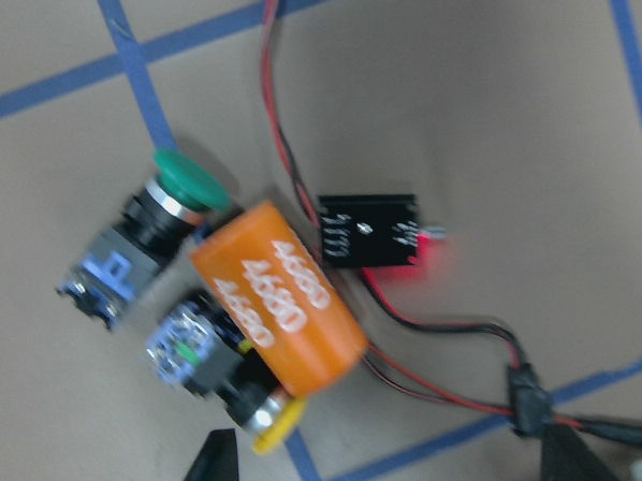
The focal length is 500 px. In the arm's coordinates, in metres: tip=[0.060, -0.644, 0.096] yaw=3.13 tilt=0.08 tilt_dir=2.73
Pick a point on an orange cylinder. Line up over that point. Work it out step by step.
Orange cylinder: pixel (256, 265)
Spot straight below the gripper: (361, 361)
Gap right in the image ≈ -0.048 m
Gap up in the image ≈ 0.046 m
Image right, in the arm's axes = (cos(yaw), sin(yaw)) = (cos(3.13), sin(3.13)) = (-1.000, 0.012)
Image up, in the arm's axes = (-sin(yaw), cos(yaw)) = (-0.012, -1.000)
Move = gap right × image right + gap up × image up = -0.048 × (-1.000, 0.012) + 0.046 × (-0.012, -1.000) = (0.047, -0.047) m
Target = tip + move = (0.060, -0.644) + (0.047, -0.047) = (0.107, -0.691) m
Length of the move = √(0.047² + (-0.047)²) = 0.066 m
Already lined up (within 0.02 m)? 0.066 ≥ 0.02, so no
